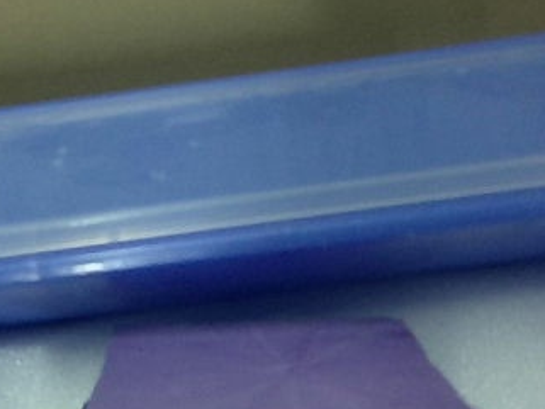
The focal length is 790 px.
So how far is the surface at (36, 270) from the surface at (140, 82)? 7.9 cm
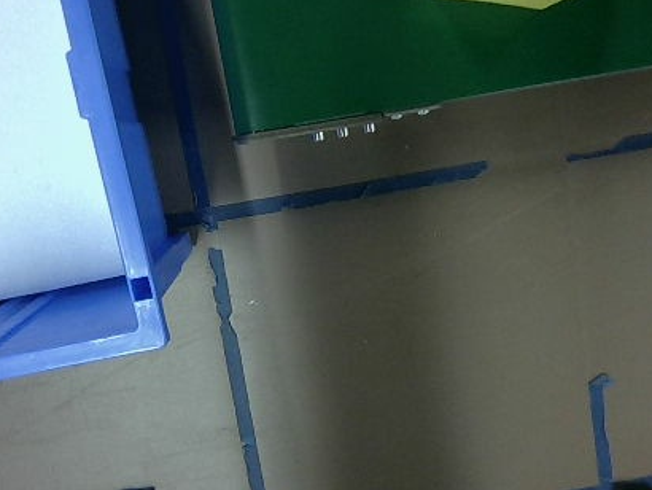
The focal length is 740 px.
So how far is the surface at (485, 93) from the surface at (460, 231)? 11.2 cm
